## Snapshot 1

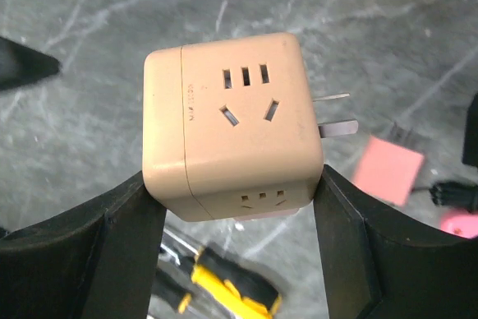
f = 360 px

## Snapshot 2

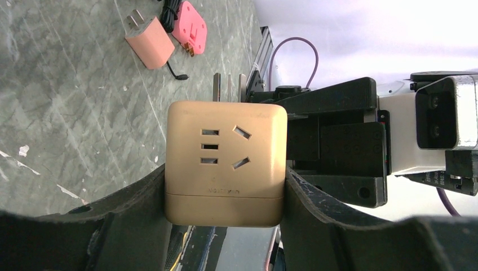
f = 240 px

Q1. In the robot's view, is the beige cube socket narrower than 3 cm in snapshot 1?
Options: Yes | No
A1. No

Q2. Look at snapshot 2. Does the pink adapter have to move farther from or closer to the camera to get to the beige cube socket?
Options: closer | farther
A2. closer

